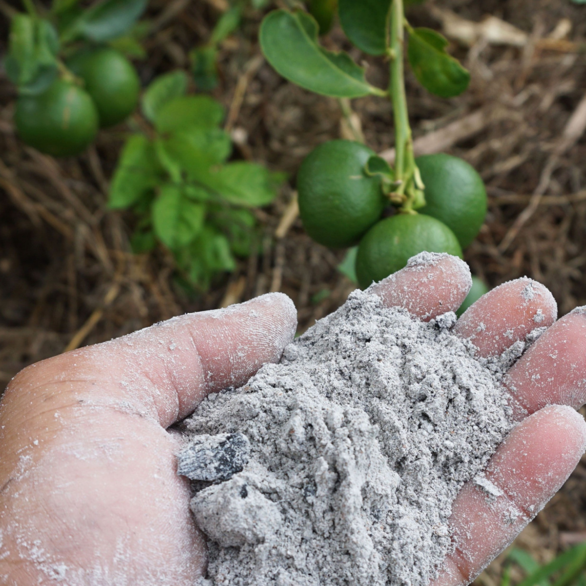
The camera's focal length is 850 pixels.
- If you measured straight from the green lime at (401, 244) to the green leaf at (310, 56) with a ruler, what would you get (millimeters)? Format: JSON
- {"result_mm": 100}
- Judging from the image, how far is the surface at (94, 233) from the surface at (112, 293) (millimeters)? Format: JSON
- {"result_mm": 46}
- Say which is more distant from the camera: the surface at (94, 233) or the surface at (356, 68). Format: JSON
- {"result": "surface at (94, 233)"}
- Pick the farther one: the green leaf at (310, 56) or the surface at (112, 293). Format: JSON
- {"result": "surface at (112, 293)"}
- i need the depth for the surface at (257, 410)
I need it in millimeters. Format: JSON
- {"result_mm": 318}
